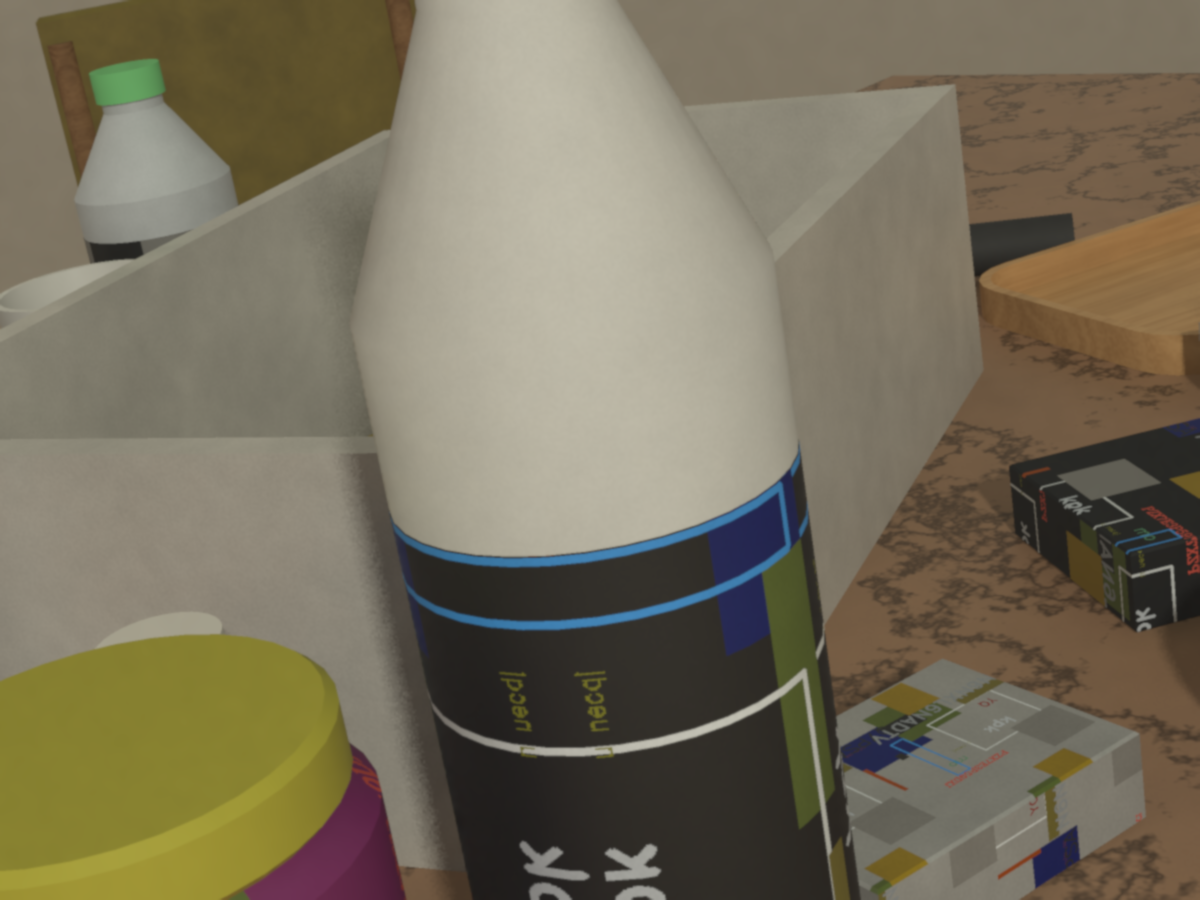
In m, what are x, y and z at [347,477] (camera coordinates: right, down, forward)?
(-0.062, 0.007, 0.489)

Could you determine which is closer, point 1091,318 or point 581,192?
point 581,192

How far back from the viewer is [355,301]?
1.134ft

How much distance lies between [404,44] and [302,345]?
1.542 meters

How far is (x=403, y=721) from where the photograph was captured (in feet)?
1.682

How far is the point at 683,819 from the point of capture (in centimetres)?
34.7

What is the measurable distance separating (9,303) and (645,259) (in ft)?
1.773

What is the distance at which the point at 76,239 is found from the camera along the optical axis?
3.572m

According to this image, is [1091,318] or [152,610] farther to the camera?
[1091,318]

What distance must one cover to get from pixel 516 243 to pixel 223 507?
0.700ft

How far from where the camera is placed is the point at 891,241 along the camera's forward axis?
2.288 ft

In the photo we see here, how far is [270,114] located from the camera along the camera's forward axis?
2.281m

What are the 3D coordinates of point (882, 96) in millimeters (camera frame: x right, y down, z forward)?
(112, -140, 782)

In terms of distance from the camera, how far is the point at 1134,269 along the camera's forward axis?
35.68 inches

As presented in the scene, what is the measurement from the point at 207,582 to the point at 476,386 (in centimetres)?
22.0

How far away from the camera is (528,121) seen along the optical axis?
1.044 ft

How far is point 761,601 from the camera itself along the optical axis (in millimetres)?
344

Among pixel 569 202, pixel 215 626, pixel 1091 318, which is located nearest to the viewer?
pixel 569 202

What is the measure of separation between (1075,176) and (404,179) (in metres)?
0.821

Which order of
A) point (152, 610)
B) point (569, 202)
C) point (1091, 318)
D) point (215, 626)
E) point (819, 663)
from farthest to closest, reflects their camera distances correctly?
point (1091, 318)
point (152, 610)
point (215, 626)
point (819, 663)
point (569, 202)

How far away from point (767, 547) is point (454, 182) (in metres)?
0.083

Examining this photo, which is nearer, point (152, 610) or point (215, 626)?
point (215, 626)

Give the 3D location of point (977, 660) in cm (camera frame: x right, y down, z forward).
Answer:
(11.2, 6.2, 58.8)
